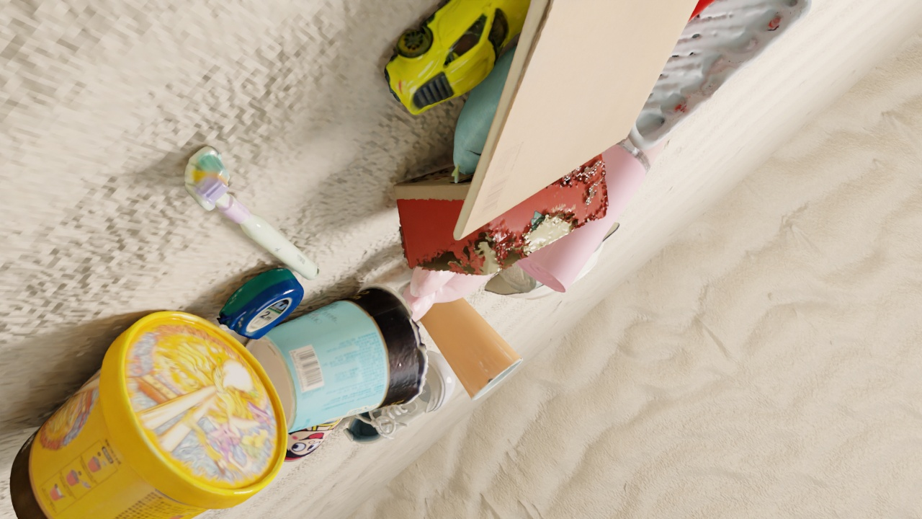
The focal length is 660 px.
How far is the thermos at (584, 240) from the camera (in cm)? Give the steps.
Edge pixels: (657, 147), (548, 287)
Physical span across the line of sight: about 17.7 cm
Span in the image = sqrt((657 - 548)^2 + (287 - 147)^2) = 177 px
Depth = focal length * physical span / span in the image = 660 * 17.7 / 177 = 66.0 cm
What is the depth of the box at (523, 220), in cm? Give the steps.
Edge pixels: (400, 227), (607, 209)
Physical span across the line of sight: about 15.6 cm
Span in the image = sqrt((607 - 400)^2 + (227 - 209)^2) = 208 px
Depth = focal length * physical span / span in the image = 660 * 15.6 / 208 = 49.5 cm
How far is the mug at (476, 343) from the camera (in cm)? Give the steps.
Edge pixels: (434, 304), (499, 381)
Physical span across the line of sight: about 12.2 cm
Span in the image = sqrt((499 - 434)^2 + (381 - 304)^2) = 101 px
Depth = focal length * physical span / span in the image = 660 * 12.2 / 101 = 79.7 cm
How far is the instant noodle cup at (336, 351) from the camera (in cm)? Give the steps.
Edge pixels: (273, 386), (418, 327)
Physical span across the line of sight: about 12.8 cm
Span in the image = sqrt((418 - 273)^2 + (386 - 327)^2) = 157 px
Depth = focal length * physical span / span in the image = 660 * 12.8 / 157 = 53.8 cm
